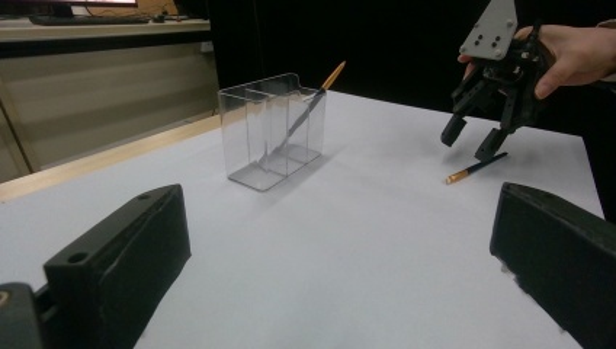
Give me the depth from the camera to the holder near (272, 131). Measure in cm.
Roughly 32cm from the viewpoint.

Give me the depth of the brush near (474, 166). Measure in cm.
Roughly 40cm from the viewpoint.

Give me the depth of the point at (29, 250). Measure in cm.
Roughly 25cm from the viewpoint.

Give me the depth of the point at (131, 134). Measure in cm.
Roughly 157cm from the viewpoint.

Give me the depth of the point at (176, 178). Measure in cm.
Roughly 36cm from the viewpoint.

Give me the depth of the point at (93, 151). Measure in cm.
Roughly 144cm from the viewpoint.

